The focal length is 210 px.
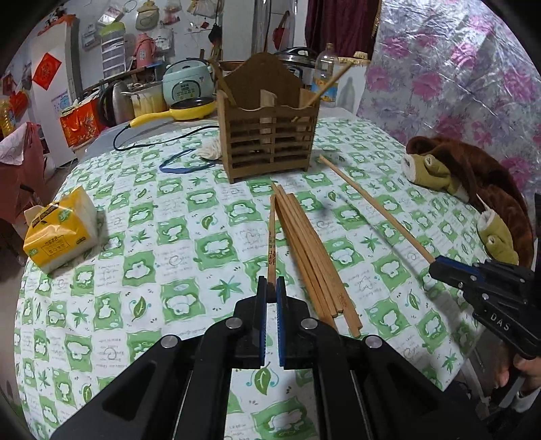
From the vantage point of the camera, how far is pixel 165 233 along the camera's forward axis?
239 mm

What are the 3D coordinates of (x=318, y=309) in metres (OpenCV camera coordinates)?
(0.045, 0.076, 0.187)

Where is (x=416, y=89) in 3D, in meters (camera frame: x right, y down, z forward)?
(0.492, -0.477, 0.451)

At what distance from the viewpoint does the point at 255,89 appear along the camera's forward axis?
0.883 ft

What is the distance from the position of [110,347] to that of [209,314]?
116mm

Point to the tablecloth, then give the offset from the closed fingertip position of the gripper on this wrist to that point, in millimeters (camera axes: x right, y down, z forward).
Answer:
[169,237], offset (-126, -26, 105)

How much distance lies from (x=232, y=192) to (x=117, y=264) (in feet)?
0.621

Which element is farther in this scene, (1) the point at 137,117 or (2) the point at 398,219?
(1) the point at 137,117

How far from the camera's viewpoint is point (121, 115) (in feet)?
2.134

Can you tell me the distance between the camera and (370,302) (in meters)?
0.195

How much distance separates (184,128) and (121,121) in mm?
545

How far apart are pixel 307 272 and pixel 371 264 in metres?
0.083

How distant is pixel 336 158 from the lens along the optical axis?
15.36 inches

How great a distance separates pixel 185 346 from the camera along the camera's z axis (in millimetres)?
68

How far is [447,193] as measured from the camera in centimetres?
36.6

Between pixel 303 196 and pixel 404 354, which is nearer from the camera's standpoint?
pixel 404 354

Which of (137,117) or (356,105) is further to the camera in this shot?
(356,105)

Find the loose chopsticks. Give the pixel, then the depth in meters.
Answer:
(311, 257), 0.227 meters

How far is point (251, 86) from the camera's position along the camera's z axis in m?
0.263
